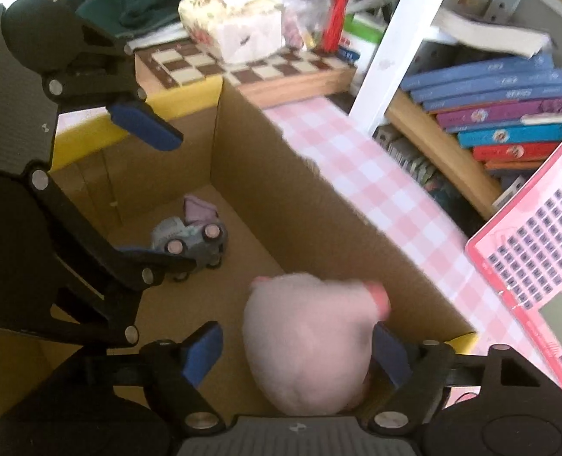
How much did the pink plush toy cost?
Can't tell from the photo
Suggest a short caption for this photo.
Gripper over a box of soft toys
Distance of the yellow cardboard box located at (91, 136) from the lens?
Approximately 17 cm
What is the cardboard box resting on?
The cardboard box is on a pink and white checked cloth.
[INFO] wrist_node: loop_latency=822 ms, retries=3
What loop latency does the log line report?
822 ms
